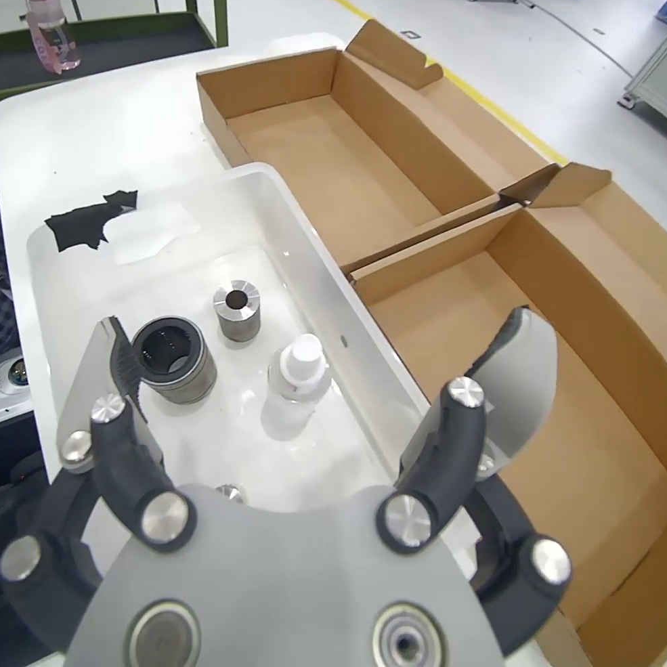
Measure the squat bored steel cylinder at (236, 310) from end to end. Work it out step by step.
Actual size ≈ 5.6 cm
Opposite edges: (235, 280), (238, 342)
Size in pixels = sqrt((238 - 235)^2 + (342 - 280)^2) = 62 px
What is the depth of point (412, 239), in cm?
29.2
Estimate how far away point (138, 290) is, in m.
0.315
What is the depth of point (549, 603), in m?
0.055
